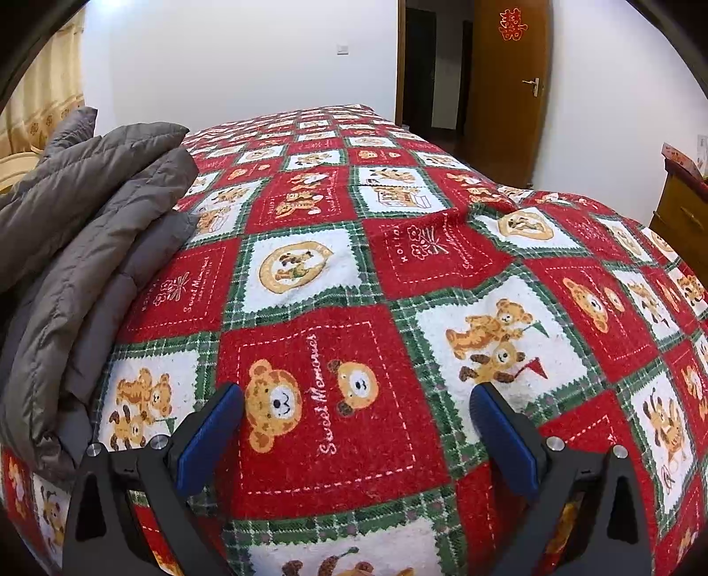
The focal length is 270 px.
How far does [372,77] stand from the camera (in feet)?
5.24

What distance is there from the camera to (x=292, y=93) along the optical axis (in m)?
1.60

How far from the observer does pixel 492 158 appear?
194.6 centimetres

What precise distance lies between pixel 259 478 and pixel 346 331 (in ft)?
0.27

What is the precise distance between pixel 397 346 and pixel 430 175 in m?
0.26

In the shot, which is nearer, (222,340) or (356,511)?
(356,511)

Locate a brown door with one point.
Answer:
[509,88]

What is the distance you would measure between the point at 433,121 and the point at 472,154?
156.1cm

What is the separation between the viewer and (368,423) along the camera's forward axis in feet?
0.34

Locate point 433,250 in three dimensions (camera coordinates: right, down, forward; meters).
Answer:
(0.054, -0.038, 0.184)

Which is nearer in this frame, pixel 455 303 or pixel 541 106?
pixel 455 303

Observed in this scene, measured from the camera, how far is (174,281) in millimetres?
169

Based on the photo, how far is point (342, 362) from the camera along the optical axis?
124mm

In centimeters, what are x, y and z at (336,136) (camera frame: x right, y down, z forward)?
(-4.0, -32.9, 45.8)

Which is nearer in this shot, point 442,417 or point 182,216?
point 442,417

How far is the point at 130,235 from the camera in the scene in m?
0.14

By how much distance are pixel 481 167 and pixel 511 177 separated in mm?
456

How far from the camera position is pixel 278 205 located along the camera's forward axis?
9.39 inches
